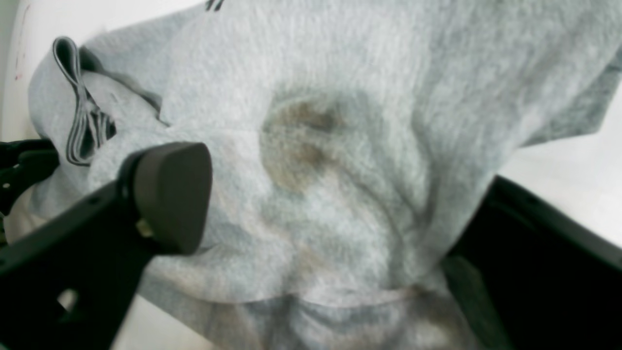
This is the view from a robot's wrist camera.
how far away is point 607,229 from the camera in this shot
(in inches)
approx. 3.7 inches

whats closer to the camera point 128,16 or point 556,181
point 556,181

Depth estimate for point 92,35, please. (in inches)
approx. 11.2 inches

